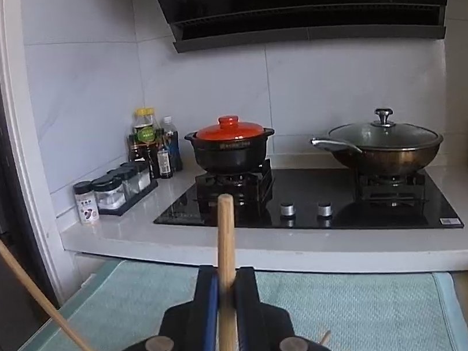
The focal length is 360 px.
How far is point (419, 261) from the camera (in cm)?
62.2
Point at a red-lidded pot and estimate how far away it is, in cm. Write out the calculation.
Location: (231, 147)
Opposite edges: (216, 173), (235, 115)
Apparent span = √((235 - 216)² + (173 - 115)²) = 61 px
Real span ≈ 17.0 cm
Depth = focal length · real span / apparent span = 360 · 17.0 / 61 = 100.3 cm
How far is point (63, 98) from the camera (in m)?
0.896
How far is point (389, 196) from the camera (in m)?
0.838
